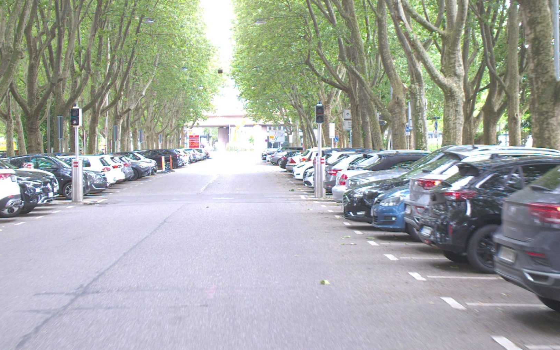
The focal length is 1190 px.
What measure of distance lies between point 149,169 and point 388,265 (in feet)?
153

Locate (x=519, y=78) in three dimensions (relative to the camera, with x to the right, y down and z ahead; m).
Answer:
(12.78, -5.11, 63.42)

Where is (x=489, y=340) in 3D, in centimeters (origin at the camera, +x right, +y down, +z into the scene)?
(166, 130, 942)

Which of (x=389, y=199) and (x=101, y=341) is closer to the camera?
(x=101, y=341)

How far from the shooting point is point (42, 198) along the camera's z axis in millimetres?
29149

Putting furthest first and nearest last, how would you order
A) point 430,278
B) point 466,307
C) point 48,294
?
point 430,278
point 48,294
point 466,307

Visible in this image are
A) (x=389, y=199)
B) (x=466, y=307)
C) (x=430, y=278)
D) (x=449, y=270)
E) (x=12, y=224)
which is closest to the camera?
(x=466, y=307)

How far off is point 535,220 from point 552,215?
16cm

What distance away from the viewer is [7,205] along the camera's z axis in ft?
87.5

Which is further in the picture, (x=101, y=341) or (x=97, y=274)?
(x=97, y=274)

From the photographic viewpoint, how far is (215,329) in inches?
389

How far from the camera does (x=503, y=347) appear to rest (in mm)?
9148

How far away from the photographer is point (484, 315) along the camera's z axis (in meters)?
10.9

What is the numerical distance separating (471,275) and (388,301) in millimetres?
2997

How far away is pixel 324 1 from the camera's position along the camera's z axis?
70.8 m

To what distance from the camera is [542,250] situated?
9.64 meters

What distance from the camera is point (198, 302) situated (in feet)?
38.7

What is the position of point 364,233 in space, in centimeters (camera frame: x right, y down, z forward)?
(149, 103, 2099)

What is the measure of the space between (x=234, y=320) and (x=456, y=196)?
5.08 m

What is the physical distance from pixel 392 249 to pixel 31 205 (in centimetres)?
1222

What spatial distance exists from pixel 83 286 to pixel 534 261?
5501mm

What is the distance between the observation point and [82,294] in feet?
41.8
